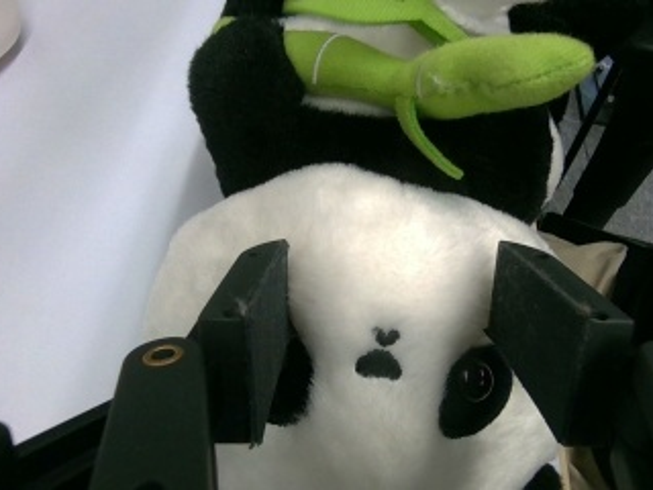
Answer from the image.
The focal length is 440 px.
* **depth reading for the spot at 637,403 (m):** 0.063
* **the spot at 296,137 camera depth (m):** 0.137
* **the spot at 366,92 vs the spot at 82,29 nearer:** spot at 366,92
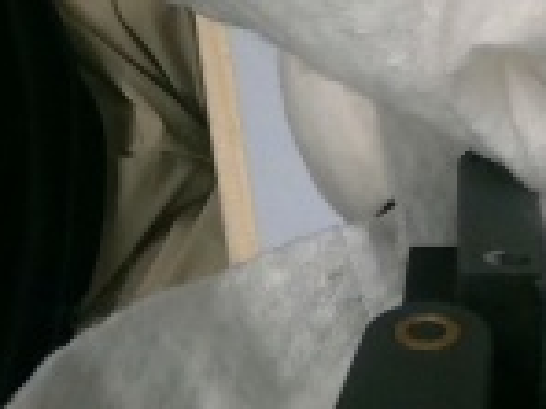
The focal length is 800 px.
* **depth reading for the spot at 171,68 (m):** 0.373
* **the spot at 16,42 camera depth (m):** 0.336
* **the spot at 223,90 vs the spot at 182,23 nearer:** spot at 223,90
